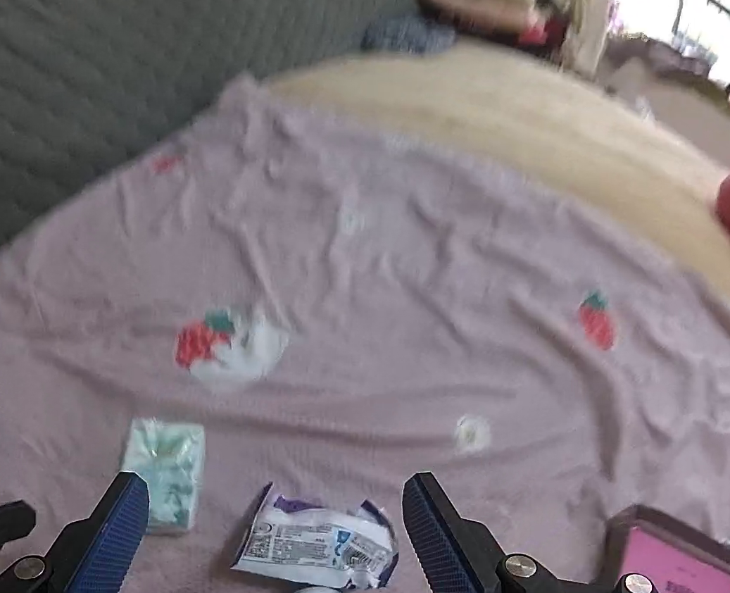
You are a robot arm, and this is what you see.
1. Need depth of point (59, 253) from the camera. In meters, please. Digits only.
0.387
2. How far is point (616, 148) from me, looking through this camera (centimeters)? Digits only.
90.7
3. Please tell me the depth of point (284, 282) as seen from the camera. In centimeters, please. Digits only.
41.5
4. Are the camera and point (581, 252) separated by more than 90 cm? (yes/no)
no
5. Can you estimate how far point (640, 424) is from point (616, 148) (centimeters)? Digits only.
82.4
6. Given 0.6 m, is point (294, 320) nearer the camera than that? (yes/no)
yes
